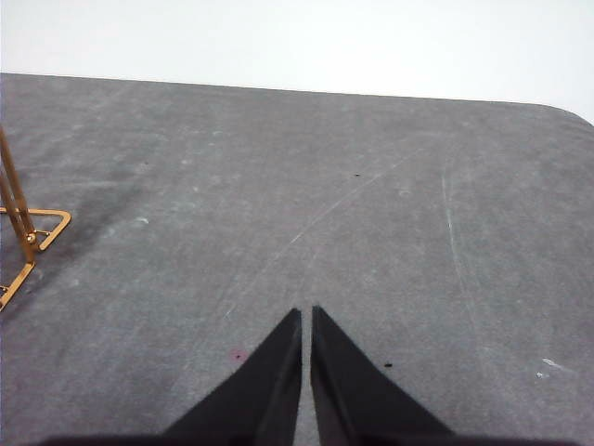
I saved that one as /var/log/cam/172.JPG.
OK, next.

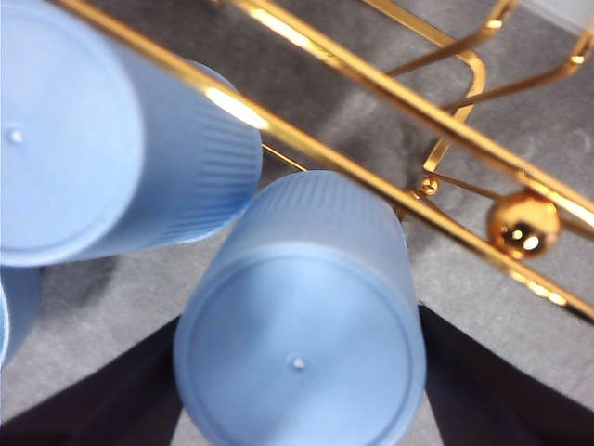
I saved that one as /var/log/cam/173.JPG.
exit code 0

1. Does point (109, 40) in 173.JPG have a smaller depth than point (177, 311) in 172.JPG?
Yes
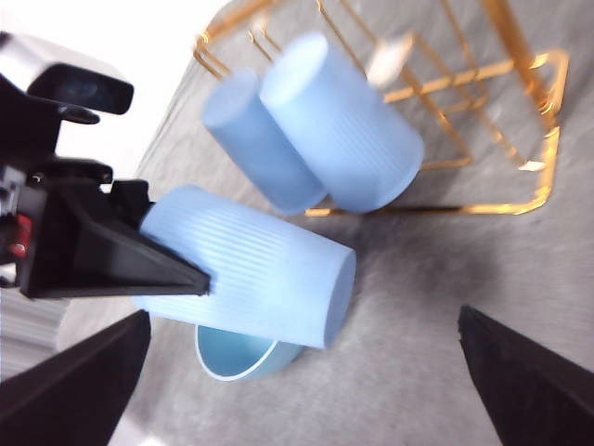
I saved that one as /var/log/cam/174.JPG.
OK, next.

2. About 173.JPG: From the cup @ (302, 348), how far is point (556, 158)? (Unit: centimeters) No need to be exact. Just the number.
19
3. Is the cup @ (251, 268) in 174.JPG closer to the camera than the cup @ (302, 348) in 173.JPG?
No
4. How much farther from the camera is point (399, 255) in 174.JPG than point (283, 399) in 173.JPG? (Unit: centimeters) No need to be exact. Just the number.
24
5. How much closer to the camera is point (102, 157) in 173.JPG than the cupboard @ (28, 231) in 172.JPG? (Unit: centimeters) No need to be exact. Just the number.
21
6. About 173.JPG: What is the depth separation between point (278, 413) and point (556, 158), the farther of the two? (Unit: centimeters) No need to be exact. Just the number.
12
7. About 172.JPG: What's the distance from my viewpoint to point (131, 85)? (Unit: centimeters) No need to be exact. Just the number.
65
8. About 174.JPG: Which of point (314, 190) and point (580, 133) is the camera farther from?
point (314, 190)
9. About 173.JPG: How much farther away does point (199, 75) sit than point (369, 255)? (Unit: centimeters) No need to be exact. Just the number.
4
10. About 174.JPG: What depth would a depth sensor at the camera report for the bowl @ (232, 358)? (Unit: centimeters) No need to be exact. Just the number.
37
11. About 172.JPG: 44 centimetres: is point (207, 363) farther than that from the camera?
No
